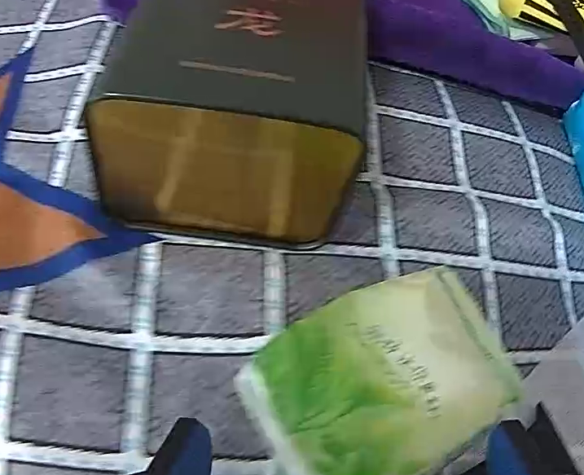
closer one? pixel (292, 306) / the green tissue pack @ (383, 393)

I'd say the green tissue pack @ (383, 393).

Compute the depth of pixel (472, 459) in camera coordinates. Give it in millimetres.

Approximately 146mm.

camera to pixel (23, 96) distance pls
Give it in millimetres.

It's 190mm away.

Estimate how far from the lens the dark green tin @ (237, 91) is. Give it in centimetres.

12.7cm or so.

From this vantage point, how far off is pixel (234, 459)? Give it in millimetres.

That's 134mm.

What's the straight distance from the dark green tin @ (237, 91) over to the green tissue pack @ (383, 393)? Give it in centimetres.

Around 9.1cm.

